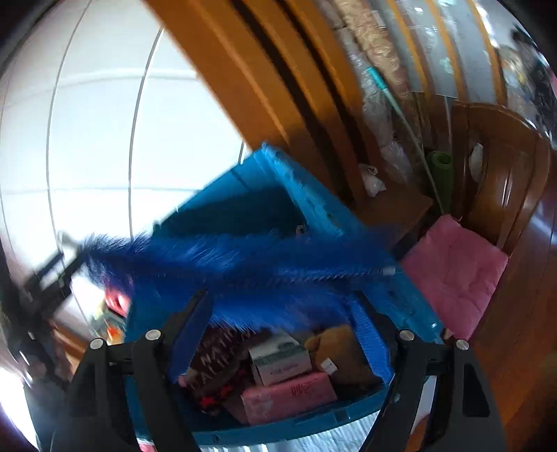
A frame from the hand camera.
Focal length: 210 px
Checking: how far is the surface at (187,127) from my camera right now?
It's about 638 millimeters away.
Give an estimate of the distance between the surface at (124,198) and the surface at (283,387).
Roughly 806 millimeters in a straight line.
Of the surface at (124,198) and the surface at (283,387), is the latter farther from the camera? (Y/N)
N
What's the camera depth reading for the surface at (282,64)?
Maybe 533 millimeters.
